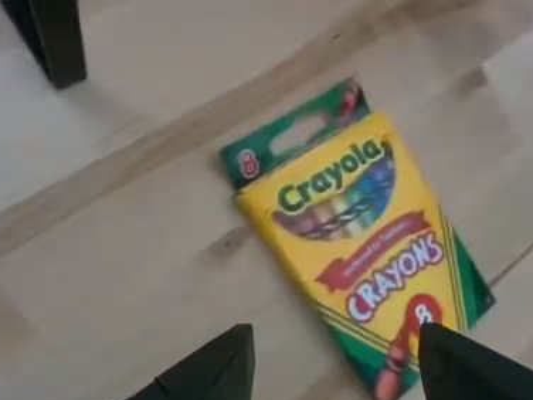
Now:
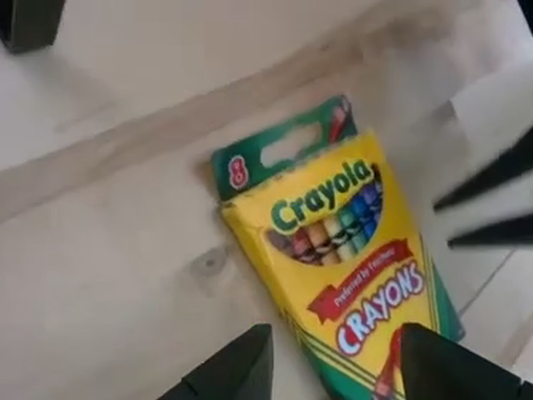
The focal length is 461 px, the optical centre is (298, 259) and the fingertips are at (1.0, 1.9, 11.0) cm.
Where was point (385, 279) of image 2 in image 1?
[398, 250]
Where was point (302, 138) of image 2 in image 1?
[313, 124]
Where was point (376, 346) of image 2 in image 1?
[389, 313]
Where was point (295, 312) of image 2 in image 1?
[304, 284]
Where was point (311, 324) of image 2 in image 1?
[320, 294]
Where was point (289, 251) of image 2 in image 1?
[296, 230]
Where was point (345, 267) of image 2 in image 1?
[354, 241]
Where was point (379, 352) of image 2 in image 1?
[393, 319]
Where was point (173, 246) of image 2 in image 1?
[194, 231]
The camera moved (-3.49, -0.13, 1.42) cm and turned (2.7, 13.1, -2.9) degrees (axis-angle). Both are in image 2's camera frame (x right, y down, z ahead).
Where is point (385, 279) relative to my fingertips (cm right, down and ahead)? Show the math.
Same point in image 1: (398, 250)
Lens distortion: small
Corrected for the turn = (398, 250) rotated by (-2.7, -13.1, 2.9) degrees = (291, 274)
Disparity in x = 291 - 385 = -94 px
Pixels from centre = 291 - 298 = -7 px
Depth = (focal length * move right - pixels from centre * move ahead) / disparity = (461 * (-3.49) - (-7) * 1.42) / (-94) = (-1608.89 - (-9.94)) / (-94) = -1598.95 / (-94) = 17.0 cm
Right of the camera = (x - centre x) * depth / focal length = (385 - 298) * 17.0 / 461 = 3.2 cm
Down from the camera = (y - centre y) * depth / focal length = (279 - 259) * 17.0 / 461 = 0.7 cm
From the fingertips = (right, down, depth) - fingertips = (3.2, 0.7, 17.0) - (1.0, 1.9, 11.0) = (2.2, -1.2, 6.0) cm
Would closing now pinch that exact spot? no
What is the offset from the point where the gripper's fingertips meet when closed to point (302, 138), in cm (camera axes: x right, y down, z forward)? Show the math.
Same point in image 1: (313, 124)
Lens distortion: small
Corrected for the turn = (313, 124) rotated by (-2.7, -13.1, 2.9) degrees = (213, 144)
Disparity in x = 213 - 302 = -89 px
Pixels from centre = 213 - 298 = -85 px
Depth = (focal length * move right - pixels from centre * move ahead) / disparity = (461 * (-3.49) - (-85) * 1.42) / (-89) = (-1608.89 - (-120.7)) / (-89) = -1488.19 / (-89) = 16.7 cm
Right of the camera = (x - centre x) * depth / focal length = (302 - 298) * 16.7 / 461 = 0.1 cm
Down from the camera = (y - centre y) * depth / focal length = (138 - 259) * 16.7 / 461 = -4.4 cm
From the fingertips = (right, down, depth) - fingertips = (0.1, -4.4, 16.7) - (1.0, 1.9, 11.0) = (-0.9, -6.3, 5.7) cm
Would closing now pinch that exact spot? no
